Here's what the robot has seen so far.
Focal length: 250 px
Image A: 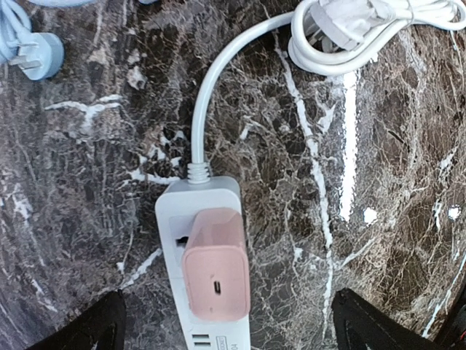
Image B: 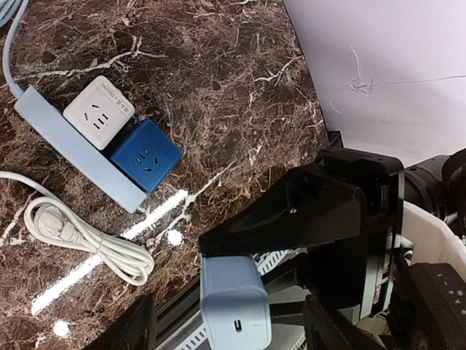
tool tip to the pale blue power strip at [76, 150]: 0.205 metres
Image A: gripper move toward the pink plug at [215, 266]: Left 0.007 metres, up 0.015 metres and forward 0.011 metres
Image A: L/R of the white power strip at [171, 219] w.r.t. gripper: Left
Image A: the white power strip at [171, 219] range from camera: 0.139 metres
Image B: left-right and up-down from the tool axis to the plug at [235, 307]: Right 0.001 metres and up 0.003 metres
